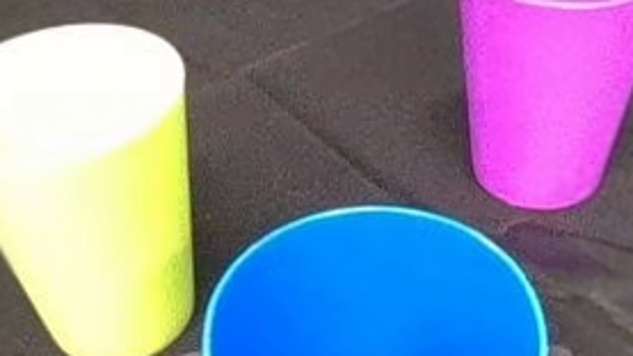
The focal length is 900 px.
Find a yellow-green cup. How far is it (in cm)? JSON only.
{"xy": [60, 122], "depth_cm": 25.2}
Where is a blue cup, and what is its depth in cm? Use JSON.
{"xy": [375, 336], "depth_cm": 20.5}
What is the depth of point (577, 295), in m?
0.273
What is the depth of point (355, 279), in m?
0.195
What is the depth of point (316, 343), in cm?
20.3
